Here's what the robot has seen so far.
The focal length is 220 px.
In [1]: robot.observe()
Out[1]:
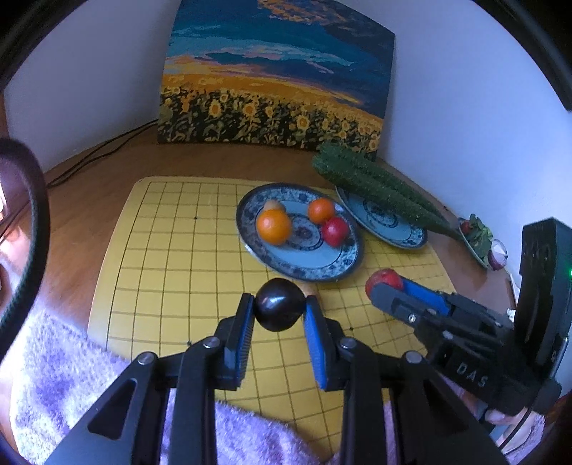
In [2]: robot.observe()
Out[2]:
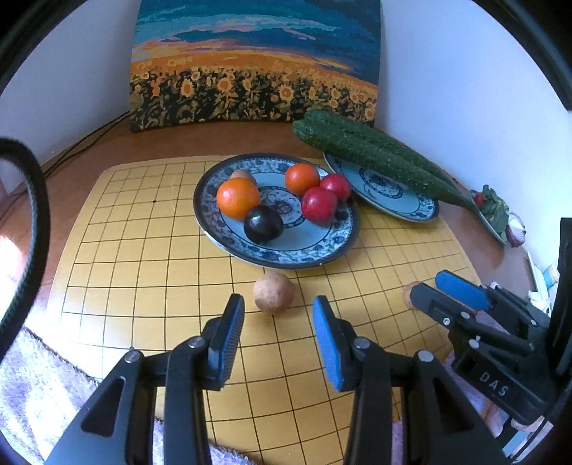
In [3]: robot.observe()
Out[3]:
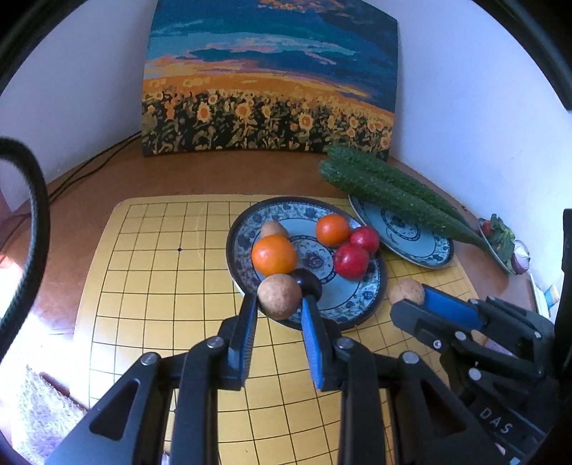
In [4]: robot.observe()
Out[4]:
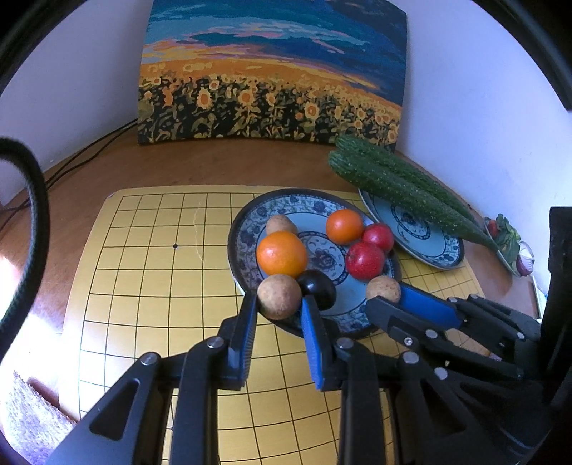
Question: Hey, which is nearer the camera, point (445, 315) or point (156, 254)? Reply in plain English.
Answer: In the comparison between point (445, 315) and point (156, 254), the closer to the camera is point (445, 315).

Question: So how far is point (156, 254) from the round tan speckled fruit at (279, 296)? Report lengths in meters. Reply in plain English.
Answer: Measured in 3D, the distance from point (156, 254) to the round tan speckled fruit at (279, 296) is 0.107 m.

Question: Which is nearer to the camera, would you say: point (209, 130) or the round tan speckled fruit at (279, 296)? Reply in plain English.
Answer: Of the two, point (209, 130) and the round tan speckled fruit at (279, 296), the one nearest the camera is the round tan speckled fruit at (279, 296).

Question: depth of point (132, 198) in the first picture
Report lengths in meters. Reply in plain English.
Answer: The z-distance from the camera to point (132, 198) in the first picture is 0.223 m.

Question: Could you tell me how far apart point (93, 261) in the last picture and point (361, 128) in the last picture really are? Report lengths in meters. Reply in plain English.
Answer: The distance separating point (93, 261) in the last picture and point (361, 128) in the last picture is roughly 0.447 m.

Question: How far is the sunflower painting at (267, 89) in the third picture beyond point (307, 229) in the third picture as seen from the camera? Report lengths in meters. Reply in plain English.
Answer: The front-to-back separation from point (307, 229) in the third picture back to the sunflower painting at (267, 89) in the third picture is 0.067 m.

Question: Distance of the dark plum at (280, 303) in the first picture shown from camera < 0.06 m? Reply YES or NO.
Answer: NO

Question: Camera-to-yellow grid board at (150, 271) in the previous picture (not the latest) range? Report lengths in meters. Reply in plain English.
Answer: The camera is separated from the yellow grid board at (150, 271) in the previous picture (not the latest) by 0.163 m.

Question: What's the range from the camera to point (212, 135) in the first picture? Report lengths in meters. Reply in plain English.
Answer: The distance from the camera to point (212, 135) in the first picture is 0.348 m.

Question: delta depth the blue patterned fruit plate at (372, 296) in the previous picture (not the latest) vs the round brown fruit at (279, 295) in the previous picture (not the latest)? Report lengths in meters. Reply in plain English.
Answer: The front-to-back separation from the round brown fruit at (279, 295) in the previous picture (not the latest) back to the blue patterned fruit plate at (372, 296) in the previous picture (not the latest) is 0.061 m.

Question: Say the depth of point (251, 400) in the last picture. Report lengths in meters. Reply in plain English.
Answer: The distance between the lens and point (251, 400) in the last picture is 0.105 m.

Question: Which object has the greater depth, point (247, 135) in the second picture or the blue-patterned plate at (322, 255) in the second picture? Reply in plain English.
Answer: Between point (247, 135) in the second picture and the blue-patterned plate at (322, 255) in the second picture, the object deeper in the scene is point (247, 135) in the second picture.

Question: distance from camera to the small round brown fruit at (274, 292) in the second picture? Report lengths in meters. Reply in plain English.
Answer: The small round brown fruit at (274, 292) in the second picture sits 0.125 m from the camera.

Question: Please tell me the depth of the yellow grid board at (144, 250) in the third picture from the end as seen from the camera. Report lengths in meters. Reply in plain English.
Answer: The yellow grid board at (144, 250) in the third picture from the end is at a depth of 0.149 m.

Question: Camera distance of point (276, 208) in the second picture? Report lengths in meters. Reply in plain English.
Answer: From the lens, point (276, 208) in the second picture is about 0.195 m away.

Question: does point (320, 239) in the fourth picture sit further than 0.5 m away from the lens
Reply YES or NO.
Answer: NO

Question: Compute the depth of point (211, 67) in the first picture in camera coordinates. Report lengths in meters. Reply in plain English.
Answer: Looking through the camera, point (211, 67) in the first picture is about 0.277 m away.

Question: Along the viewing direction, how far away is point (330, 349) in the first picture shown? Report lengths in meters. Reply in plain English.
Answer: Looking through the camera, point (330, 349) in the first picture shown is about 0.075 m away.

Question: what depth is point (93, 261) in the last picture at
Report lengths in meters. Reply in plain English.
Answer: The camera is separated from point (93, 261) in the last picture by 0.135 m.

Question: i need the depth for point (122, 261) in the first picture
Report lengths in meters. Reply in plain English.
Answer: Looking through the camera, point (122, 261) in the first picture is about 0.170 m away.

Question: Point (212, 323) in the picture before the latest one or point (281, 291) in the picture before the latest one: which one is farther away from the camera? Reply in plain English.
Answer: Of point (212, 323) in the picture before the latest one and point (281, 291) in the picture before the latest one, the more distant from the viewpoint is point (212, 323) in the picture before the latest one.

